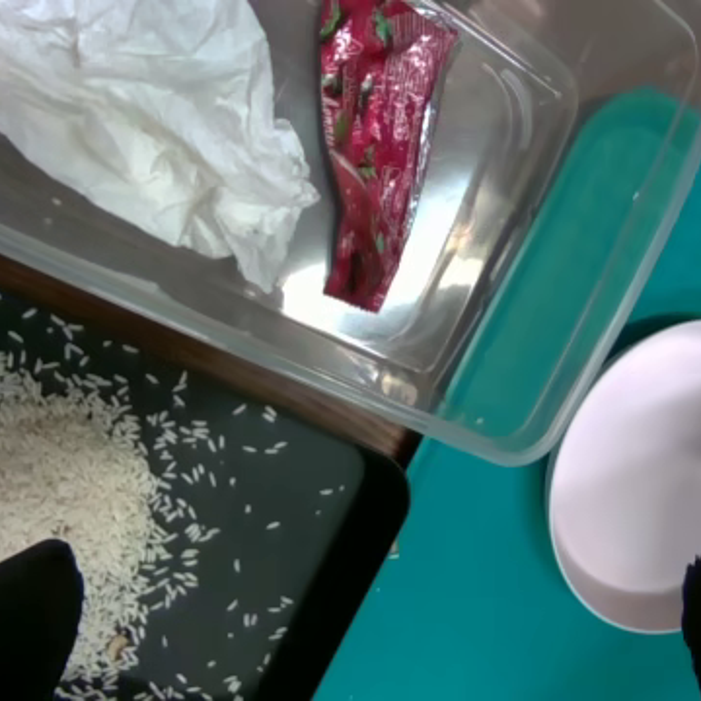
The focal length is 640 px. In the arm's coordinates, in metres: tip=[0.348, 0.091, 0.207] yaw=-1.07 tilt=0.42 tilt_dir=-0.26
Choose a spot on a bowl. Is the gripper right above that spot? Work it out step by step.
Bowl: at (692, 439)
Going straight down, the gripper lands at: (250, 359)
Offset right in the image ≈ 0.262 m
Offset up in the image ≈ -0.059 m
Image right, in the arm's axes = (cos(yaw), sin(yaw)) = (cos(-1.07), sin(-1.07)) = (0.480, -0.877)
Image up, in the arm's axes = (-sin(yaw), cos(yaw)) = (0.877, 0.480)
Move = offset right * image right + offset up * image up = 0.262 * (0.480, -0.877) + (-0.059) * (0.877, 0.480) = (0.074, -0.258) m
Target = tip + move = (0.348, 0.091) + (0.074, -0.258) = (0.422, -0.167) m
Distance to move = sqrt(0.074^2 + (-0.258)^2) = 0.268 m
Lined up (within 0.02 m)? 0.268 >= 0.02, so no
